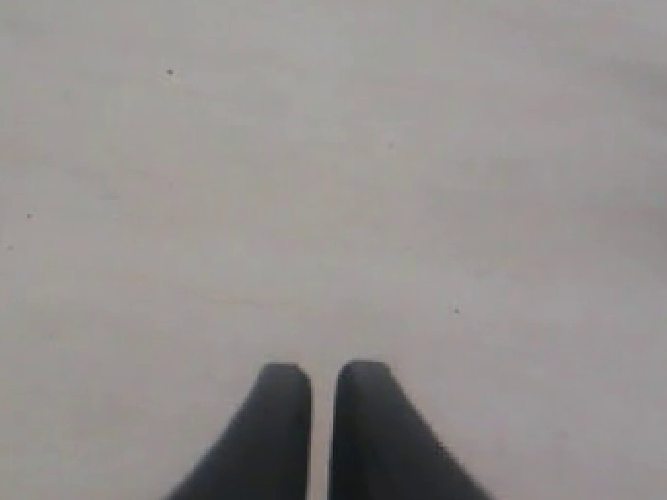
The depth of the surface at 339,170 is 43 cm.
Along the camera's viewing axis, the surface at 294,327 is 35 cm out.
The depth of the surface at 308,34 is 52 cm.
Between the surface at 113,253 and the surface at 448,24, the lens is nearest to the surface at 113,253.
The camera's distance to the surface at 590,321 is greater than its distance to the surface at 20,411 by 9 cm.
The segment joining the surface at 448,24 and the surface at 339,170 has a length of 18 cm.
